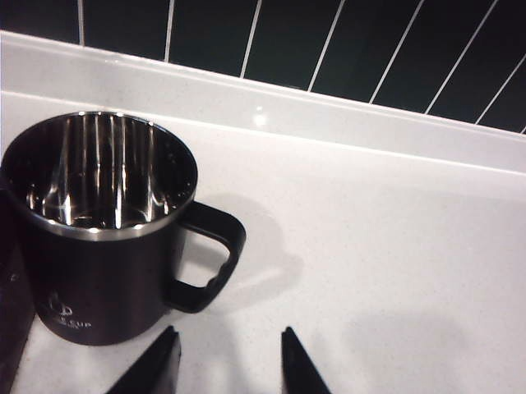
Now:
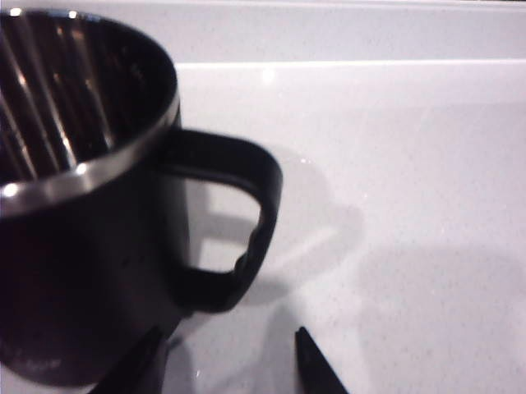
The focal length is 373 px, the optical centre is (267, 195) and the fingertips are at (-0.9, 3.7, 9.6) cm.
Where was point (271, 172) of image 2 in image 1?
[239, 233]
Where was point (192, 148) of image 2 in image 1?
[199, 215]
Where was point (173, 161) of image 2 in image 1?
[188, 221]
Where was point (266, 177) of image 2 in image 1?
[236, 236]
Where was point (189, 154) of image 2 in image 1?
[197, 218]
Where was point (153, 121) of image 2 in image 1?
[184, 201]
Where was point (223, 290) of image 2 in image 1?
[197, 296]
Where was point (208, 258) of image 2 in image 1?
[188, 274]
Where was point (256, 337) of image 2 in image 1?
[211, 335]
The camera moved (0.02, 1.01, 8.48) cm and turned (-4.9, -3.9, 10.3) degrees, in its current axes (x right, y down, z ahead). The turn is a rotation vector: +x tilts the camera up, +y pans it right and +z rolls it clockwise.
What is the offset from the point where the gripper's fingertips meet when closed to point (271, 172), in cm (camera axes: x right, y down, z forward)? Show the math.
Match in image 1: (239, 233)
Lens distortion: small
Corrected for the turn = (239, 233) rotated by (4.9, 3.9, -10.3) degrees = (269, 203)
Shift in y = 203 - 172 = 31 px
Pixels from centre = 203 - 195 = 8 px
Depth = (focal length * move down - pixels from centre * move ahead) / shift = (373 * 1.01 - 8 * 8.48) / 31 = (376.73 - 67.84) / 31 = 308.89 / 31 = 10.0 cm
Right of the camera = (x - centre x) * depth / focal length = (271 - 267) * 10.0 / 373 = 0.1 cm
Down from the camera = (y - centre y) * depth / focal length = (172 - 195) * 10.0 / 373 = -0.6 cm
From the fingertips = (right, down, depth) - fingertips = (0.1, -0.6, 10.0) - (-0.9, 3.7, 9.6) = (1.0, -4.3, 0.4) cm
Between the fingers? no
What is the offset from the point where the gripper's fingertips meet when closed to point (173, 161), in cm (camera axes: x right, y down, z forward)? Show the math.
Match in image 1: (188, 221)
Lens distortion: small
Corrected for the turn = (188, 221) rotated by (4.9, 3.9, -10.3) degrees = (217, 200)
Shift in x = 217 - 173 = 44 px
Pixels from centre = 217 - 267 = -50 px
Depth = (focal length * move right - pixels from centre * move ahead) / shift = (373 * 0.02 - (-50) * 8.48) / 44 = (7.46 - (-424)) / 44 = 431.46 / 44 = 9.8 cm
Right of the camera = (x - centre x) * depth / focal length = (173 - 267) * 9.8 / 373 = -2.5 cm
Down from the camera = (y - centre y) * depth / focal length = (161 - 195) * 9.8 / 373 = -0.9 cm
From the fingertips = (right, down, depth) - fingertips = (-2.5, -0.9, 9.8) - (-0.9, 3.7, 9.6) = (-1.6, -4.6, 0.2) cm
Between the fingers? no
